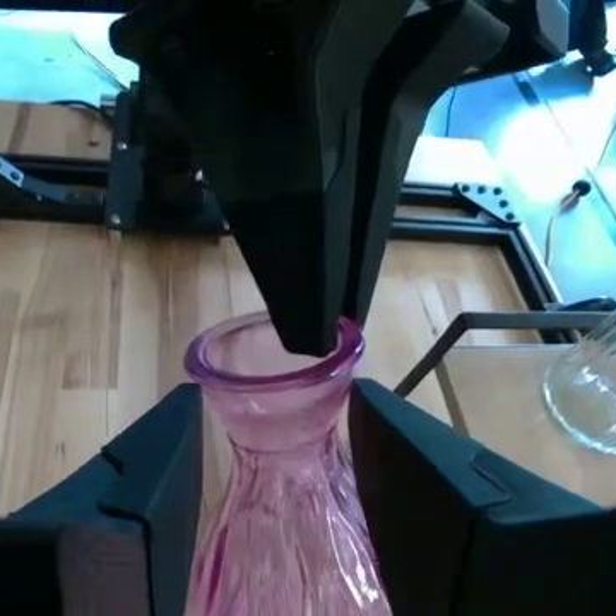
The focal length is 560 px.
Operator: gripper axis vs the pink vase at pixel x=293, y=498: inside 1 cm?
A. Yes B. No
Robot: B
